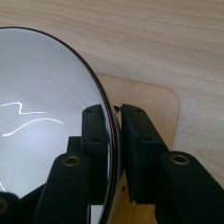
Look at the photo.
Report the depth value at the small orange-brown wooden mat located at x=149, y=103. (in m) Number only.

0.162

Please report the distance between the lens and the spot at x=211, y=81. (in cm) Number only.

16.7

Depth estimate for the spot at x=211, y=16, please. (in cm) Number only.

18.1

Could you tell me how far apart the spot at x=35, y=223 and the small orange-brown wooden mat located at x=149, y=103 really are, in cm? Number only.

12.5

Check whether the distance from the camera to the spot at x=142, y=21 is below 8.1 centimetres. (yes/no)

no

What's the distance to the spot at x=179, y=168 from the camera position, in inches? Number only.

2.7

